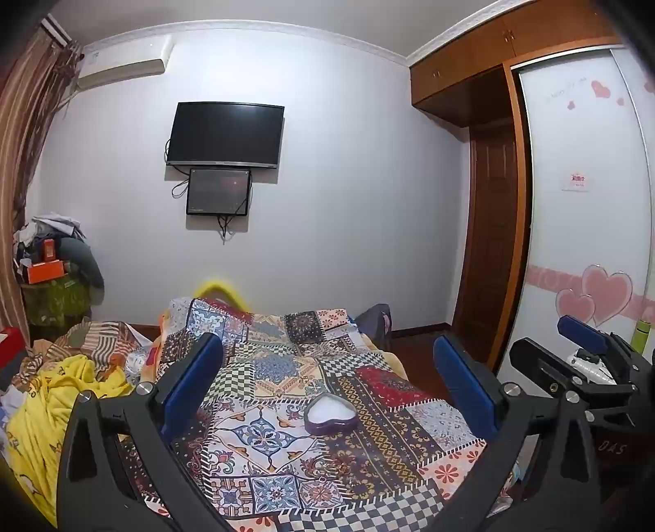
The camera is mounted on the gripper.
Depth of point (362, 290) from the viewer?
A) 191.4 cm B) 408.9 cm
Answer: A)
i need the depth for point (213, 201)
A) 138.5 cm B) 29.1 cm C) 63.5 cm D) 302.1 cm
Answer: A)
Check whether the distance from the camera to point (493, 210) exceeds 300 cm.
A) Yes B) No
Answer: B)
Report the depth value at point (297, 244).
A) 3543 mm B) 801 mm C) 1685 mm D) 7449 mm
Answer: C)
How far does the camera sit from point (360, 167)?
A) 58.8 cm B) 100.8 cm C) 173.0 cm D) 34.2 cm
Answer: C)
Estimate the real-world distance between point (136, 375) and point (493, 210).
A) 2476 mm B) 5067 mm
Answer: A)
